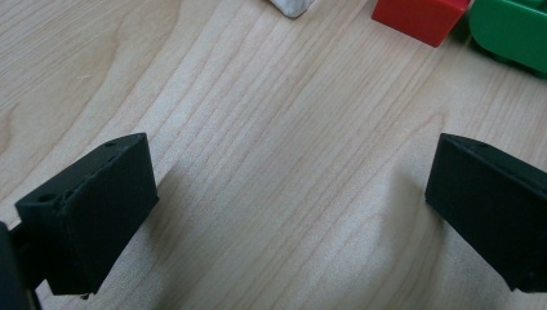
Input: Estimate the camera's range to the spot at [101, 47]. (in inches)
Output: 4.6 in
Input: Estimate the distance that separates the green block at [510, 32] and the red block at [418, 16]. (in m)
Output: 0.033 m
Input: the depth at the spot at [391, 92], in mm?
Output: 112 mm
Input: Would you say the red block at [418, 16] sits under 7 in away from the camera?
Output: yes
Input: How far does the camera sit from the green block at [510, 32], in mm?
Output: 104 mm
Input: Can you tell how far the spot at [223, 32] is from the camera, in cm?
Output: 12.1 cm
